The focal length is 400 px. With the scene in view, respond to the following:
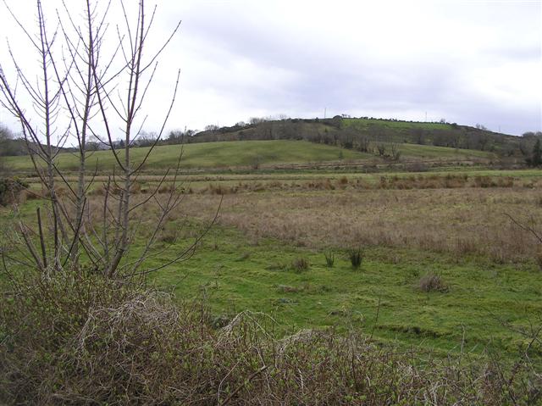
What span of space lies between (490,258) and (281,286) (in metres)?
5.22

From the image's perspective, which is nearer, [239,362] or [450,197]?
[239,362]

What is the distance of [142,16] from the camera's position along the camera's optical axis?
3.93 m

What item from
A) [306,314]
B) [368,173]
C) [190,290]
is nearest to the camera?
[306,314]

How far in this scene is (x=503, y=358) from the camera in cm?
475

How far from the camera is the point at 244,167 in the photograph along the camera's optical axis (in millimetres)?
65188

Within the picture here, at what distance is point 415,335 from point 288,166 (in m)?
58.3

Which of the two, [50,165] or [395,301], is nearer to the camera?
[50,165]

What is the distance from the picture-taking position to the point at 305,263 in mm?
9367

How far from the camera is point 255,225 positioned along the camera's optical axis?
1483cm

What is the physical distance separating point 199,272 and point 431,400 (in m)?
7.10

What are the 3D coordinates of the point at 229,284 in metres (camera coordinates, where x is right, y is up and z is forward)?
(-0.87, -1.69, 8.34)

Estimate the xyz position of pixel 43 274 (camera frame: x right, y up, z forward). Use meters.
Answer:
(-2.36, -0.74, 4.15)

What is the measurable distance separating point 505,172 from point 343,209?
34.4 meters

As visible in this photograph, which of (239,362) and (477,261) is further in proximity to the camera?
(477,261)

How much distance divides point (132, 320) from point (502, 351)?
15.1 ft

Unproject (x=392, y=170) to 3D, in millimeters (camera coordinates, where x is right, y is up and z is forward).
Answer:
(15413, 4081, 50781)

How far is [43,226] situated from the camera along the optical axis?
47.8 ft

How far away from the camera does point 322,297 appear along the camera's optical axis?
24.5 ft

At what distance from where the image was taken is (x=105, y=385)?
10.3ft

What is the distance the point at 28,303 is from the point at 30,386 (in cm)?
91

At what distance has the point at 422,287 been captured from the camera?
7.70 metres

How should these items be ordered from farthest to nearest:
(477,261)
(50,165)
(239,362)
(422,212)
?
1. (422,212)
2. (477,261)
3. (50,165)
4. (239,362)
